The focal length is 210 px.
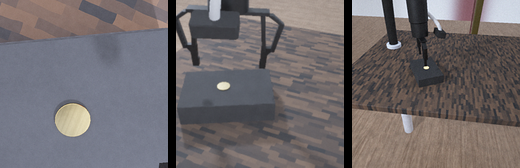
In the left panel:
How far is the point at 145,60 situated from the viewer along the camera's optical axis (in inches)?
5.67

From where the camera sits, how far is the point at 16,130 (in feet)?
0.478

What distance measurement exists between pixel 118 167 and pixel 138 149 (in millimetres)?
20

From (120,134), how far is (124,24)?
0.287ft

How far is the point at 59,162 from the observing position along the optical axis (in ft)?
0.508

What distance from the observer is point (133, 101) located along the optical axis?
0.150 m

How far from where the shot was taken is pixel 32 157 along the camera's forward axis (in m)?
0.152

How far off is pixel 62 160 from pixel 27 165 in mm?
25

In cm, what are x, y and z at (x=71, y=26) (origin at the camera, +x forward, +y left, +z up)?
(17.3, 1.0, 4.6)

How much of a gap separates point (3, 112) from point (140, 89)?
0.309 feet

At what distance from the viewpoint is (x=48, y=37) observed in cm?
17.3

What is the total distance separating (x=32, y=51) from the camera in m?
0.135

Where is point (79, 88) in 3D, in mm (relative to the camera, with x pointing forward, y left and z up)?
(144, 3, -3)

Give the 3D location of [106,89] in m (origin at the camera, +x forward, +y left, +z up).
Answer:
(0.146, -0.015, -0.003)

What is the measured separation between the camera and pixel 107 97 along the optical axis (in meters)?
0.147

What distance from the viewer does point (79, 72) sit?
0.463 ft

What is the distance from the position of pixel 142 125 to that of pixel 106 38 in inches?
2.60
